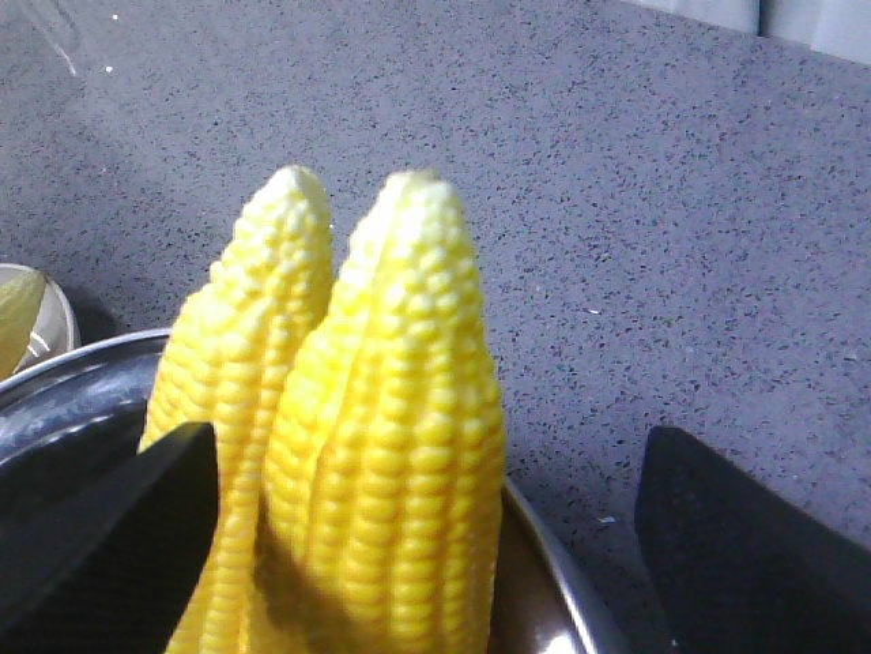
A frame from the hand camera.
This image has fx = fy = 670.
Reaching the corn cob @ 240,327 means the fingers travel 3.2 cm left, 2.8 cm up and 0.2 cm forward.
